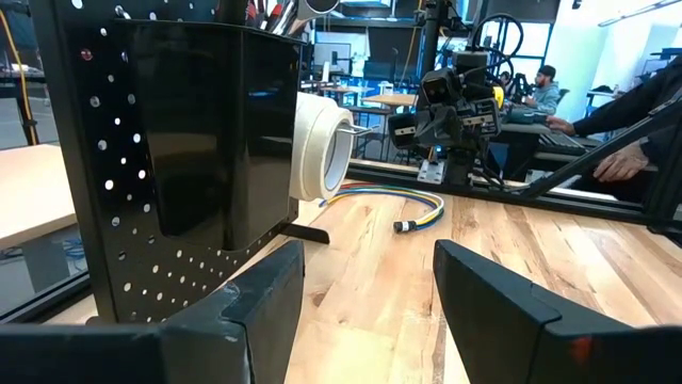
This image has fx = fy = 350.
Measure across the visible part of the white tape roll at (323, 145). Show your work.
Real size ≈ 10.8 cm
Edges: (318, 198), (327, 98)
Apparent size = √((327 - 318)² + (198 - 98)²) = 100 px
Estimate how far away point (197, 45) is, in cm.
17.6
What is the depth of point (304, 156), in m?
0.340
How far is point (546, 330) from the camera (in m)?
0.058
